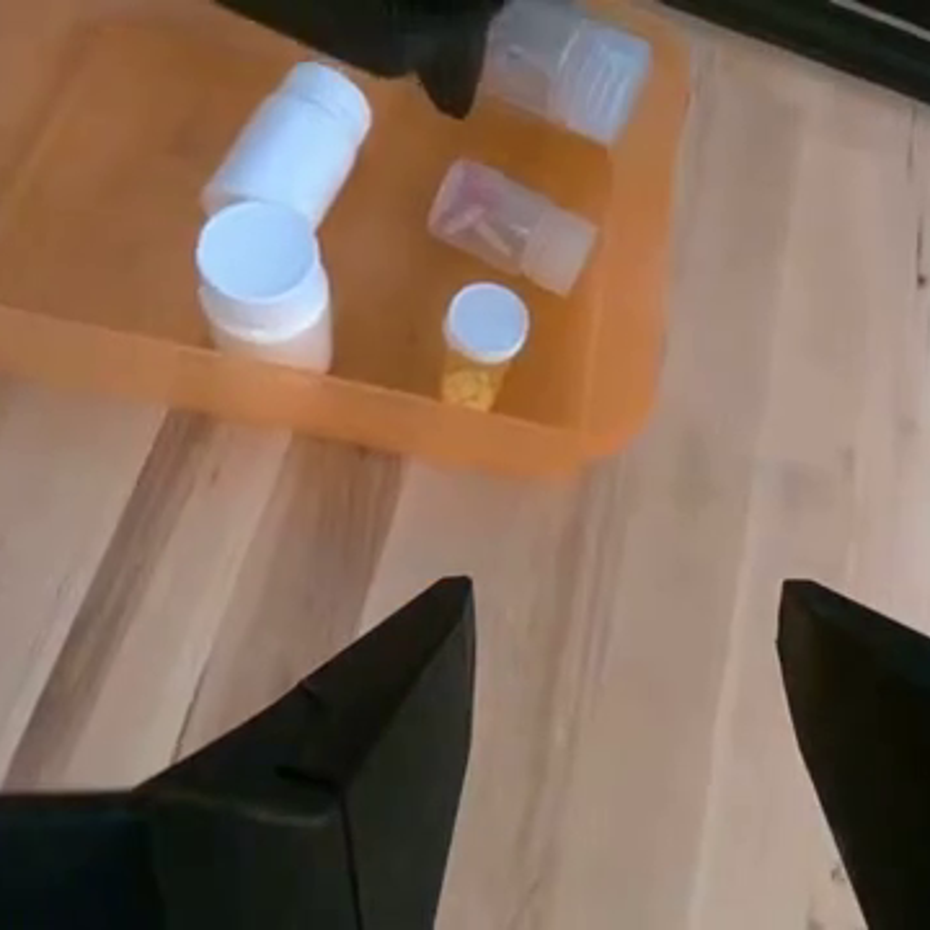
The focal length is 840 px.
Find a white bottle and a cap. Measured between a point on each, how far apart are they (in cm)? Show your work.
White bottle: pixel (290, 164), depth ~ 29.4 cm
Cap: pixel (484, 326), depth ~ 27.0 cm
Difference in the image plane ~ 9.4 cm
Depth difference = 29.4 - 27.0 = 2.4 cm
Total distance = sqrt(difference in the image plane**2 + depth difference**2) = sqrt(9.4**2 + 2.4**2) = 9.7 cm
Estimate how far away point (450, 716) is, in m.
0.089
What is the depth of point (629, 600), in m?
0.316
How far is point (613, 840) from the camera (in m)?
0.286
